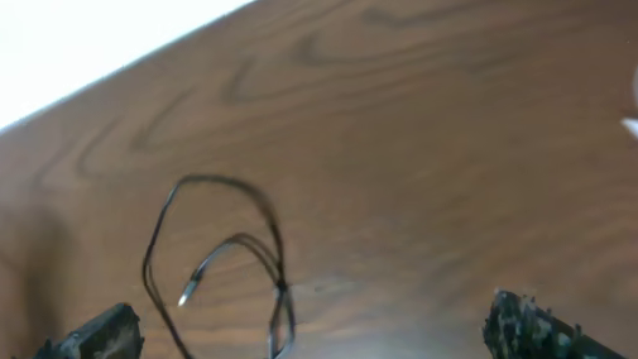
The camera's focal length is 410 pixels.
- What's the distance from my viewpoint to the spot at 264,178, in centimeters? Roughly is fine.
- around 42 centimeters
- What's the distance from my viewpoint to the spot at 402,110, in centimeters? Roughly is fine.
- around 37 centimeters
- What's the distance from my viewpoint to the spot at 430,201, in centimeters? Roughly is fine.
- around 35 centimeters
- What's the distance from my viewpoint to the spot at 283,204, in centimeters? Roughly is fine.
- around 41 centimeters
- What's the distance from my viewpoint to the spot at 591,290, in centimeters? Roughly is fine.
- around 30 centimeters
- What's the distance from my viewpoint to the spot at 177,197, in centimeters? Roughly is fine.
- around 46 centimeters
